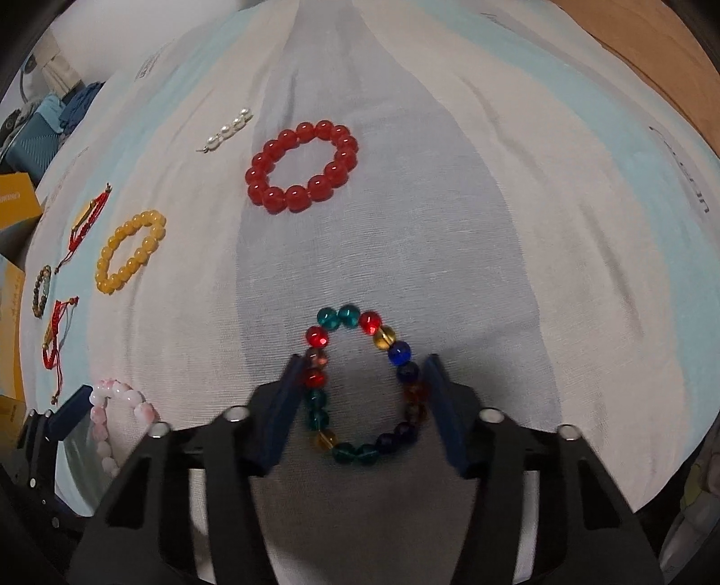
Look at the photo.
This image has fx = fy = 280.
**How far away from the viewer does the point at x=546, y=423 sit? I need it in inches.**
3.8in

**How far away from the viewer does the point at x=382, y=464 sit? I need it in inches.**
3.9in

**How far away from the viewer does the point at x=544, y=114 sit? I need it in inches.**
6.8in

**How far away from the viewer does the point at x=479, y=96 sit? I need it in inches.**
7.1in

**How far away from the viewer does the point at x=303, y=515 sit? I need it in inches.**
3.5in

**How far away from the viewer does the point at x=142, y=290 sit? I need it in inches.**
5.2in

